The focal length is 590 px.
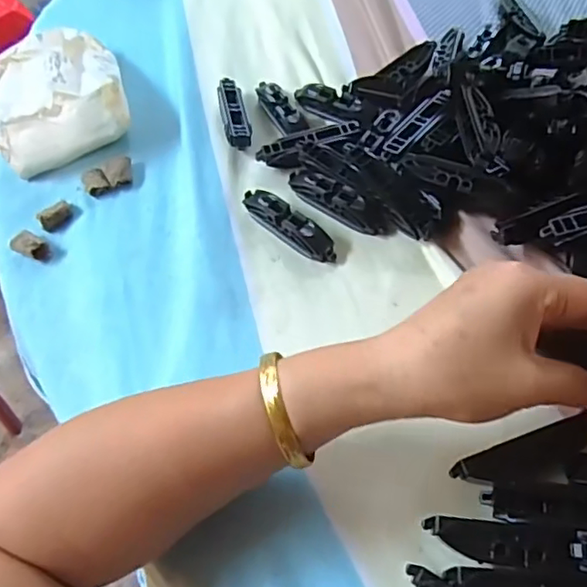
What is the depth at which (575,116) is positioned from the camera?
353mm

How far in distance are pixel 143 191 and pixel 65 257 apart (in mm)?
75

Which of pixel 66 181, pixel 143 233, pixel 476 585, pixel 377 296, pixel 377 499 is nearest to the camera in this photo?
pixel 476 585

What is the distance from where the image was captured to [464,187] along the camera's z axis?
37.2cm

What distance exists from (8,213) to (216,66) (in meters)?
0.216

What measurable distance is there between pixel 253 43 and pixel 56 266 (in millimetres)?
272

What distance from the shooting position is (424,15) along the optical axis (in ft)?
1.785

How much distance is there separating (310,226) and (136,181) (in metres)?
0.157

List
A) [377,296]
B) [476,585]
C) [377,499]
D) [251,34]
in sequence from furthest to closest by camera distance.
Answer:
[251,34]
[377,296]
[377,499]
[476,585]

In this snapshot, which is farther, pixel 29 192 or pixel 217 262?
pixel 29 192

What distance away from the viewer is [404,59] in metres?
0.478

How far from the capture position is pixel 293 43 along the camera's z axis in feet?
1.756

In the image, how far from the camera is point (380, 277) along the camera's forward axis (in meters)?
0.383

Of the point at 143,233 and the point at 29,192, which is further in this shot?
the point at 29,192

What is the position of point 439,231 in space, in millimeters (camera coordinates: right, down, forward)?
(96, -41, 385)

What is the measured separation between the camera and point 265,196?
41.2 cm

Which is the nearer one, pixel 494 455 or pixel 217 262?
pixel 494 455

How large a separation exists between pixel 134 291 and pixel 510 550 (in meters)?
0.273

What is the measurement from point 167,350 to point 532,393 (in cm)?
21.8

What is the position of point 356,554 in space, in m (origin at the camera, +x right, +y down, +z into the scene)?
(0.031, 0.127, 0.293)

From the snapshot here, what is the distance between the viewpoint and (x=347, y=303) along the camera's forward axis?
376mm

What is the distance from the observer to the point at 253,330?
37.2 centimetres

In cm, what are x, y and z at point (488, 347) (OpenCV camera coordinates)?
(8.0, 2.2, 23.9)
